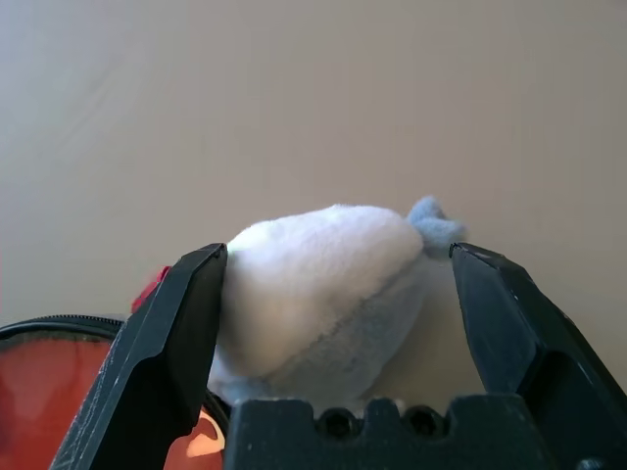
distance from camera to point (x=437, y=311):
17.2 cm
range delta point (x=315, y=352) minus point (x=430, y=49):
-12.1 cm
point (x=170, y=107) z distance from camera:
23.4 cm
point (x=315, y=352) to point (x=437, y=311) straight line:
8.1 cm
